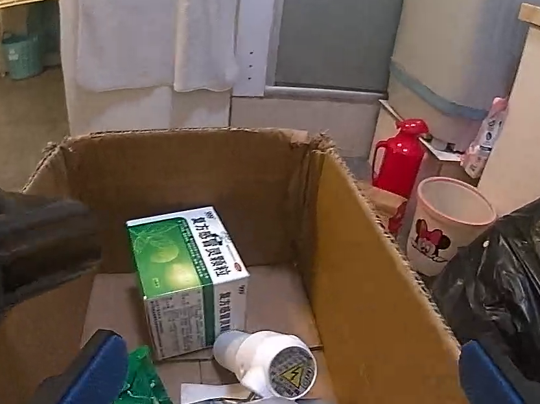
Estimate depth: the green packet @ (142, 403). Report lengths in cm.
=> 21.9 cm
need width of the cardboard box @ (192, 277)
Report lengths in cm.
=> 7.6 cm
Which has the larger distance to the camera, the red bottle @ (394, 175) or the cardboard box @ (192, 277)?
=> the red bottle
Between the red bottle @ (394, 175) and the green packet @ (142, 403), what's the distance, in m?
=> 1.053 m
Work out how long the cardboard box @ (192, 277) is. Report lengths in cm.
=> 11.1 cm
